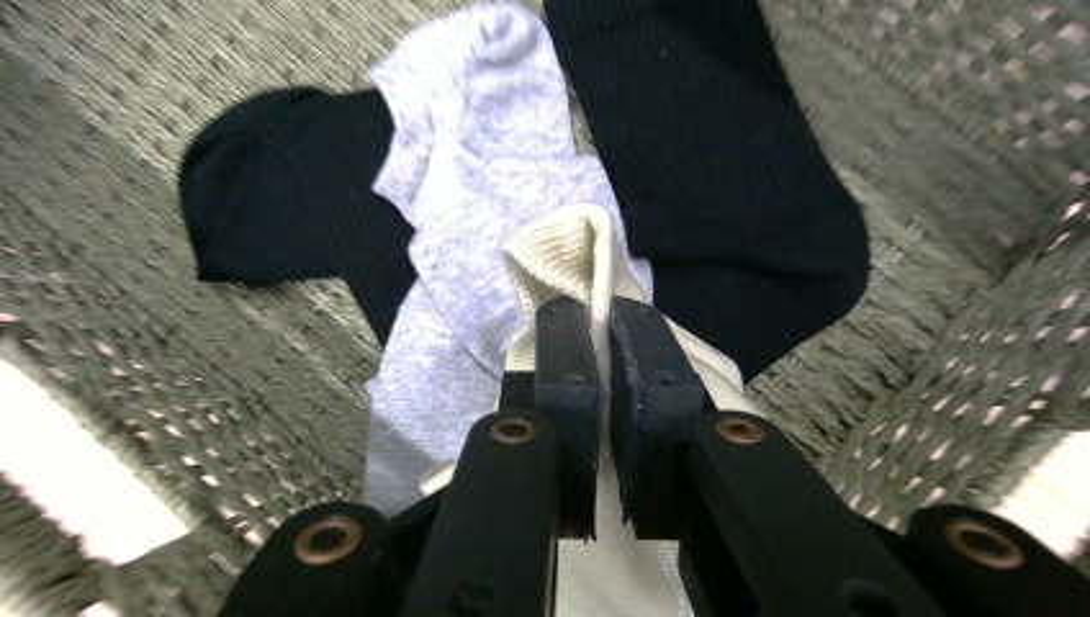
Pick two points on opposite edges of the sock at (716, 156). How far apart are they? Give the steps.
True size ≈ 7.3 cm
Endpoints: (620, 202), (802, 116)
Apparent size = √((802 - 620)² + (202 - 116)²) = 201 px
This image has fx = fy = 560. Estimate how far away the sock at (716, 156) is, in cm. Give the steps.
Depth = focal length × true size / apparent size = 560 × 7.3 / 201 = 20.3 cm
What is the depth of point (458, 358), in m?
0.190
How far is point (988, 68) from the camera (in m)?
0.172
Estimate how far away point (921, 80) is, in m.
0.195
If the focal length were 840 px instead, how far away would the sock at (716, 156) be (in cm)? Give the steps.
Depth = focal length × true size / apparent size = 840 × 7.3 / 201 = 30.5 cm
